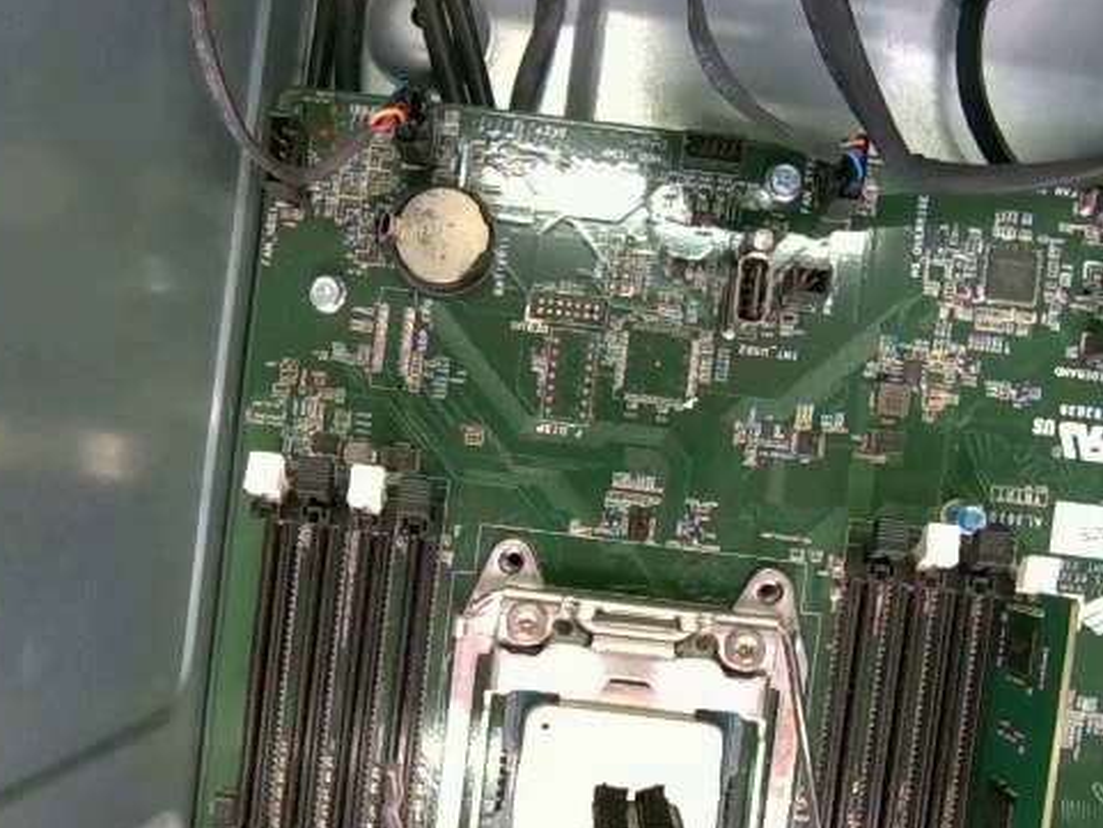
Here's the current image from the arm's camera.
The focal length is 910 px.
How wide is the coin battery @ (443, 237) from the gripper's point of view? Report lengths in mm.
21 mm
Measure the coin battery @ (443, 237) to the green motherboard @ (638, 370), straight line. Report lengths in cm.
5.0 cm
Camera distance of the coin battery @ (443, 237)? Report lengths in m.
0.192 m
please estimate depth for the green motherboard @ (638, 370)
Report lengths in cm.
20.0 cm
